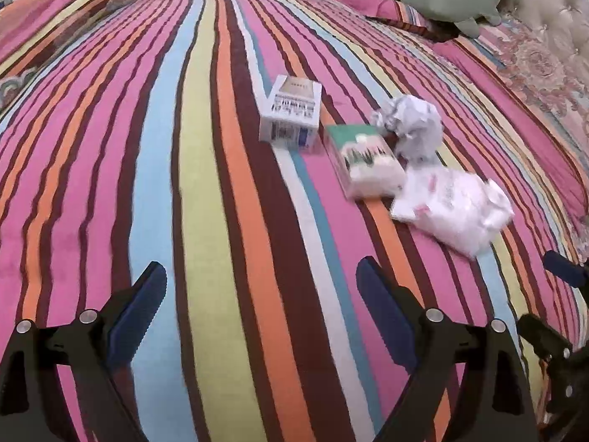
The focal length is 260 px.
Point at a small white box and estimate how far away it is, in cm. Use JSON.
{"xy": [292, 109], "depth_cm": 20.2}
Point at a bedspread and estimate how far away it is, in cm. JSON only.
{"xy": [185, 158], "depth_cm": 19.9}
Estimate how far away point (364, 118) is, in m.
0.257
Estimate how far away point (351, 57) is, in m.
0.364
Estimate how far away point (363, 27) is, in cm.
55.1
